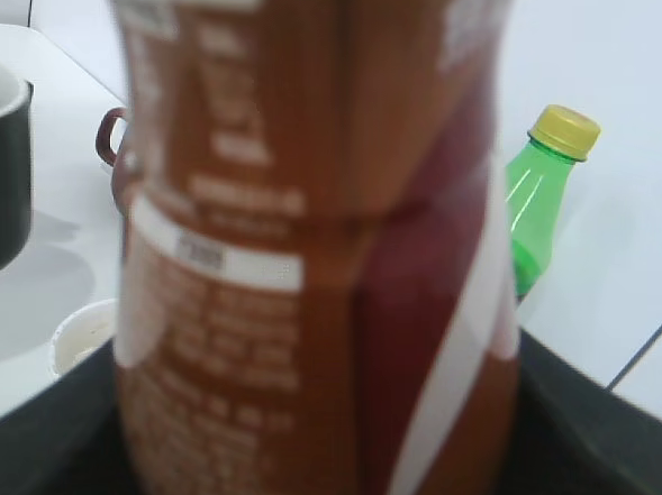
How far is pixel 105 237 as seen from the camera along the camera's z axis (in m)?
0.416

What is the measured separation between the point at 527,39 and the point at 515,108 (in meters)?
0.056

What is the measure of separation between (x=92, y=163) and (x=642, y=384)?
497 mm

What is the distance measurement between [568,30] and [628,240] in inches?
6.78

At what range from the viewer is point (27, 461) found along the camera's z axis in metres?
0.065

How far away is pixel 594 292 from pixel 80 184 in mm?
434

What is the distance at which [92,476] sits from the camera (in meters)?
0.074

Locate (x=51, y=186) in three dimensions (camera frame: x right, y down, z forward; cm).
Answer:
(-22.5, -4.9, 44.3)

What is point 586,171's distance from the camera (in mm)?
447

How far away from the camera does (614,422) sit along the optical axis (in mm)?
73

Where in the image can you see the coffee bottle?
(311, 251)

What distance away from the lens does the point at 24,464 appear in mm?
65

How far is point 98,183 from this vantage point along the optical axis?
46.7cm

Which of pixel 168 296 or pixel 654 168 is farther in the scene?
pixel 654 168

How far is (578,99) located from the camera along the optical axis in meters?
0.439

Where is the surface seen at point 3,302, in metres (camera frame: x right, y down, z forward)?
(-0.200, 0.033, 0.340)

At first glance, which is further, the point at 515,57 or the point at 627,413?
the point at 515,57
